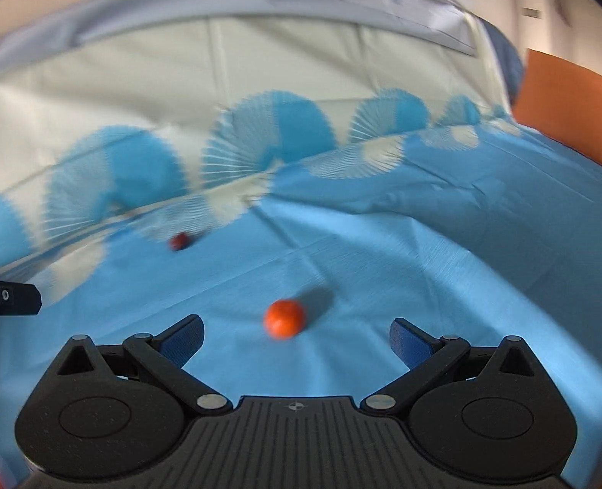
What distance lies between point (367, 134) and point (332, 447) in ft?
1.981

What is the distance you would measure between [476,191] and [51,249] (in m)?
0.726

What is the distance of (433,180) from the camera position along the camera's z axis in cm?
44.4

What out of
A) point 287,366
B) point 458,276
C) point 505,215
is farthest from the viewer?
point 505,215

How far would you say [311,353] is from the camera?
9.04 inches

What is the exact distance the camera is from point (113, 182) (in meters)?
0.377

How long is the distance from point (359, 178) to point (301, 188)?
9.9cm

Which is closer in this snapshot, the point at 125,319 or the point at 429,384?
the point at 429,384

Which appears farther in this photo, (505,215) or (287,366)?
(505,215)

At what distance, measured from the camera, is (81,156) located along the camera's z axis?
337 mm

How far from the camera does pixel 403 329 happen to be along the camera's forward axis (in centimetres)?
11.4

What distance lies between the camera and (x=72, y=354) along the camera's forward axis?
0.065 meters

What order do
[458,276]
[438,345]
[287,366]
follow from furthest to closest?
[458,276]
[287,366]
[438,345]

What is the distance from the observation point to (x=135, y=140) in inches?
14.76

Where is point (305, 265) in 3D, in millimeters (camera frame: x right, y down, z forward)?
(5, 23, 315)

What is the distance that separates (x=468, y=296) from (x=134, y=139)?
1.621 feet

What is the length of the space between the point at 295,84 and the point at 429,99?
36.8 cm

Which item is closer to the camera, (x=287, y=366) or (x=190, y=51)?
(x=287, y=366)

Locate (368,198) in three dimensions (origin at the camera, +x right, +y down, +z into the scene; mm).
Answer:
(98, -68, 406)

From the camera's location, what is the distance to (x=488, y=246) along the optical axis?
0.313 metres

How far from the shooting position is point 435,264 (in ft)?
0.937

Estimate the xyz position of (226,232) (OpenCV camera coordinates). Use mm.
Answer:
(-101, -17, 381)

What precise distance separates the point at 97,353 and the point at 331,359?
18.8 cm
